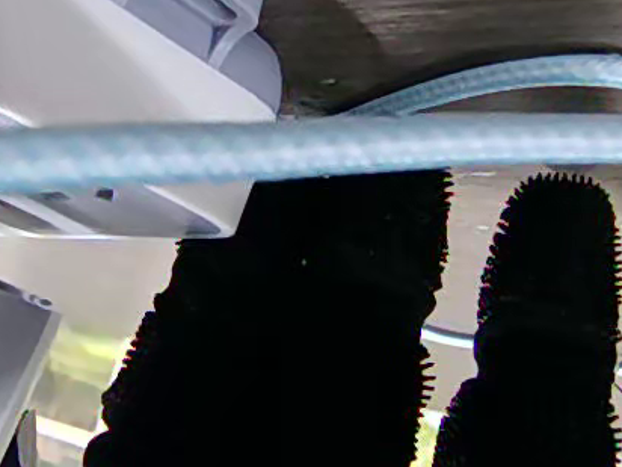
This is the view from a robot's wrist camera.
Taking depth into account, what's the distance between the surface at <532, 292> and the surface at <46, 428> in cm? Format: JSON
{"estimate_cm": 62.6}
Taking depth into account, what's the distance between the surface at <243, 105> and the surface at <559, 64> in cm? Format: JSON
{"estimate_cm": 3.8}
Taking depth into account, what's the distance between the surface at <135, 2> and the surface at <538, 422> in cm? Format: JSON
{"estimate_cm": 7.9}
